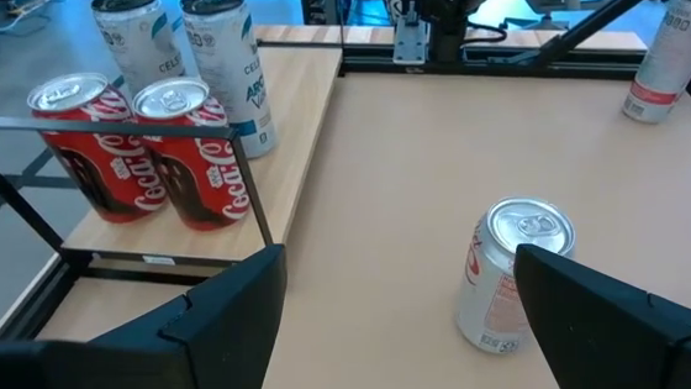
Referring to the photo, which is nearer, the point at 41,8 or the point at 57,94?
the point at 57,94

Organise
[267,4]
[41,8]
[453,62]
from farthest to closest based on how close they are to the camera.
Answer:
1. [41,8]
2. [267,4]
3. [453,62]

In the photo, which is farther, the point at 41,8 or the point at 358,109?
the point at 41,8

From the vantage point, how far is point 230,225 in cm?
36.9

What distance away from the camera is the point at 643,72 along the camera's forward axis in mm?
503

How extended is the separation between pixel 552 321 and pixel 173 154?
280 mm

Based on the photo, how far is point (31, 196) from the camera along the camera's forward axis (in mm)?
1730

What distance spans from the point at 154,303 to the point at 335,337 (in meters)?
0.172

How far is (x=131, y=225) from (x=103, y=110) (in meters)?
0.114

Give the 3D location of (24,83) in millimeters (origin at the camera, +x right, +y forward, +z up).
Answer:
(-1964, 2510, 680)

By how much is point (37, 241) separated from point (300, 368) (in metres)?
1.653

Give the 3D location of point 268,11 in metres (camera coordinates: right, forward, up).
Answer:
(-0.577, 3.019, 1.377)

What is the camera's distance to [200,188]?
1.070ft

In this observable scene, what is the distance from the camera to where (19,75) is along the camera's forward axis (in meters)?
2.584

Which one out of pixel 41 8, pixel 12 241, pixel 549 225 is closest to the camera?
pixel 549 225

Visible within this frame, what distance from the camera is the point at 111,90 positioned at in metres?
0.325

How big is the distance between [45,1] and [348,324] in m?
4.349

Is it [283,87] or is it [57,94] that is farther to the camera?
[283,87]

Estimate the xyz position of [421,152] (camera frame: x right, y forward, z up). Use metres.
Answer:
(0.098, 0.509, 0.054)

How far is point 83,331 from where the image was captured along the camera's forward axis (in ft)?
1.176

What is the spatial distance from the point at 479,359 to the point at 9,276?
1.707m

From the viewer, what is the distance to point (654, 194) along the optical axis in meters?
0.433

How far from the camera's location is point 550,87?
60.4 cm
